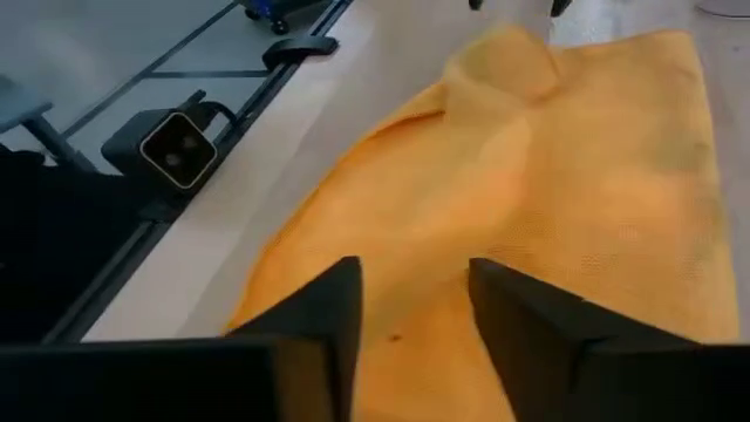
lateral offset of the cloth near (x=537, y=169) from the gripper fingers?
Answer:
Right: 2.6 inches.
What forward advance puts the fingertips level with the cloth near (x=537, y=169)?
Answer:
Approximately 3.2 inches.
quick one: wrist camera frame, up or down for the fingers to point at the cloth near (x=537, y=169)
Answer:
Up.
